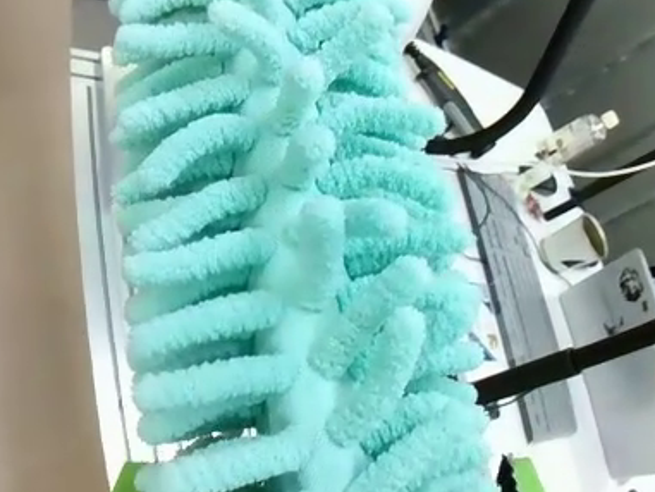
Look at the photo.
> Which sits closer to the camera, the point at (69,387) or the point at (528,212), in this frame? Answer in a sentence.
Comparing how far the point at (69,387) and the point at (528,212) are from the camera, the nearer is the point at (69,387).
> How far back from the point at (490,255) is the point at (478,43) along the optical axis? A rough figure will do. Answer in a sentence.
The range offset of the point at (478,43) beyond the point at (490,255) is 161cm.
> ok so the point at (114,424) and the point at (592,448), which one is further away from the camera in this shot
Answer in a sentence.
Of the point at (114,424) and the point at (592,448), the one sitting further away is the point at (592,448).
> Quick one: depth of the point at (61,341)? A rough figure will do. Answer in a sentence.
The distance between the lens and the point at (61,341) is 46cm.
> what's the real distance the point at (61,341) to the point at (490,255)
A rough figure will do. Answer in a sentence.
Measured in 3D, the distance from the point at (61,341) to the point at (490,255) is 60cm.
> Not the pixel distance, the real one: how far is the point at (528,212) from the point at (478,43)? A rough figure will do. Answer in a sentence.
distance from the point at (528,212) to the point at (478,43) is roughly 170cm
